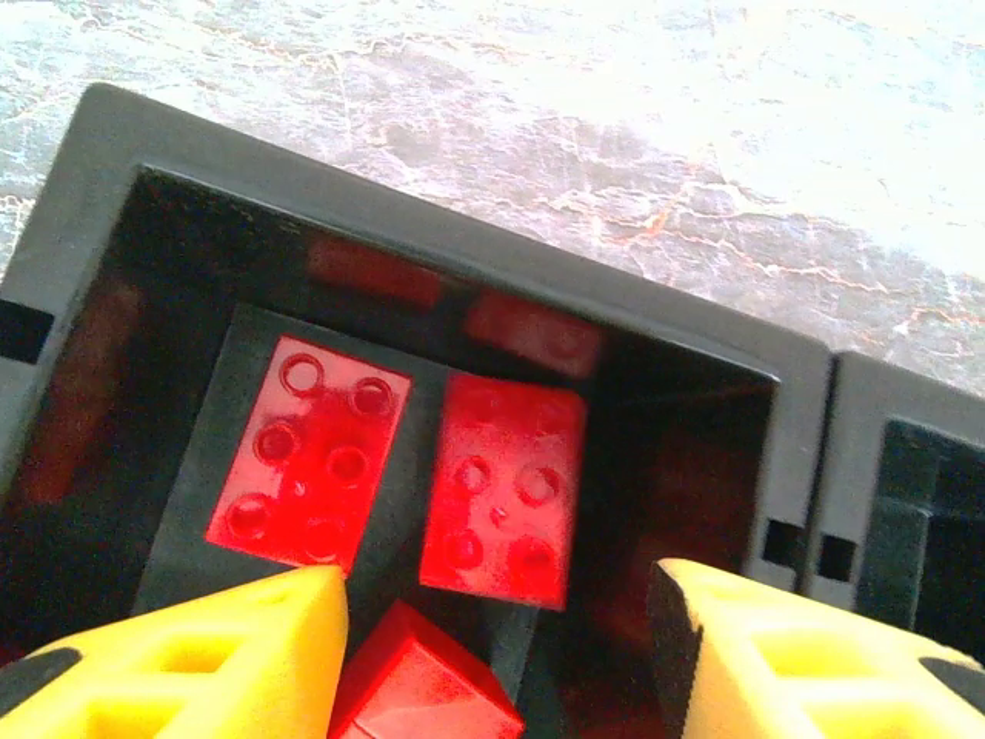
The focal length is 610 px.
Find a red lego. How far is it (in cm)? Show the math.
Position in the image: (299, 491)
Opposite edges: (275, 559), (343, 356)
Span in pixels = sqrt((343 - 275)^2 + (559 - 356)^2) = 214 px
Actual span ≈ 4.6 cm
Depth = focal length * actual span / span in pixels = 610 * 4.6 / 214 = 13.1 cm
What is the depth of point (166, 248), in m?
0.100
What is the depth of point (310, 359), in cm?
13.4
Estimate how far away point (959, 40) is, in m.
0.223
